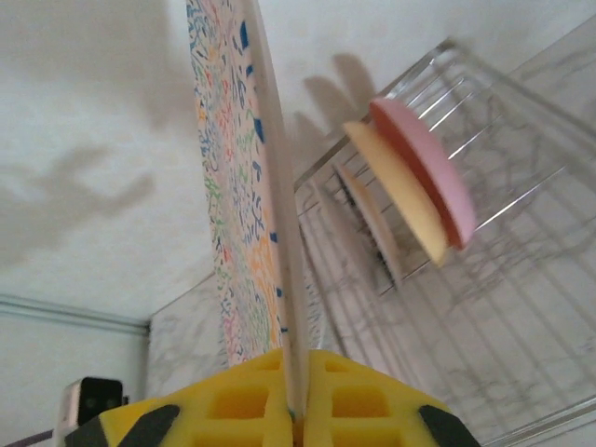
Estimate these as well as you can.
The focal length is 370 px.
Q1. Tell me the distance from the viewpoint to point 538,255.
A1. 40.3 centimeters

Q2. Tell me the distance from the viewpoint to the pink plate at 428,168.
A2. 32.1 centimeters

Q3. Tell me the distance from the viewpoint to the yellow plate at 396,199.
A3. 33.5 centimeters

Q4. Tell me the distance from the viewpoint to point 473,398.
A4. 39.8 centimeters

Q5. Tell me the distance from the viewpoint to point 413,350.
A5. 46.2 centimeters

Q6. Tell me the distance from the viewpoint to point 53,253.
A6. 67.1 centimeters

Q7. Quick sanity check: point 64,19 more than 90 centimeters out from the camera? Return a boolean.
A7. False

